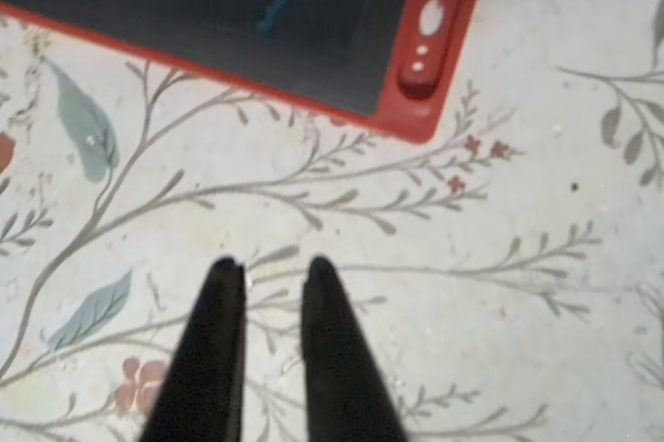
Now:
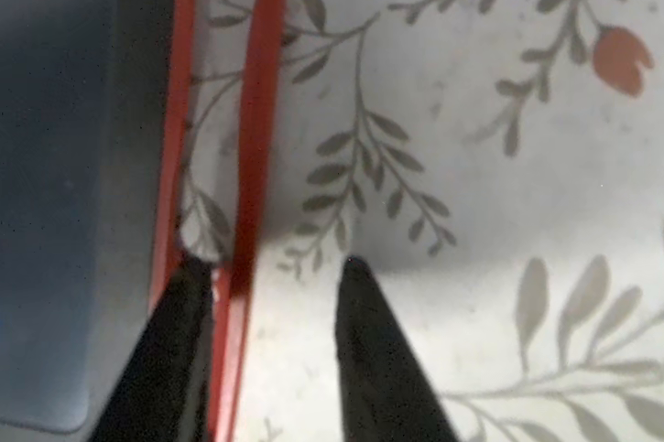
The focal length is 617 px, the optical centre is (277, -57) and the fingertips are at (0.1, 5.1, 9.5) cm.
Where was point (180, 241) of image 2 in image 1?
out of view
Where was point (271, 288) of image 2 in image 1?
out of view
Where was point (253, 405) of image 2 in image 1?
[463, 71]
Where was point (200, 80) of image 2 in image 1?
out of view
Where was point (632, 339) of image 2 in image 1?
out of view
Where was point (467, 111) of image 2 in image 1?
out of view
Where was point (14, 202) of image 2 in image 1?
out of view
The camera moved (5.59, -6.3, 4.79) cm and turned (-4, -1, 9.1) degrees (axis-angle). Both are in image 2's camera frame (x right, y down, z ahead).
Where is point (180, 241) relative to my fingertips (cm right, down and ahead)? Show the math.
Same point in image 1: out of view, so can't triangulate
Depth ≈ 10.2 cm
Right of the camera ≈ -1.6 cm
Down from the camera ≈ 4.6 cm
From the fingertips = (right, down, depth) − fingertips = (-1.6, 4.6, 10.2) − (0.1, 5.1, 9.5) = (-1.7, -0.5, 0.7) cm
Would closing now pinch that exact spot? maybe
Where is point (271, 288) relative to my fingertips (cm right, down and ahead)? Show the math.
Same point in image 1: out of view, so can't triangulate
Depth ≈ 10.2 cm
Right of the camera ≈ -0.1 cm
Down from the camera ≈ 5.3 cm
From the fingertips = (right, down, depth) − fingertips = (-0.1, 5.3, 10.2) − (0.1, 5.1, 9.5) = (-0.2, 0.2, 0.7) cm
Would closing now pinch that exact spot? yes
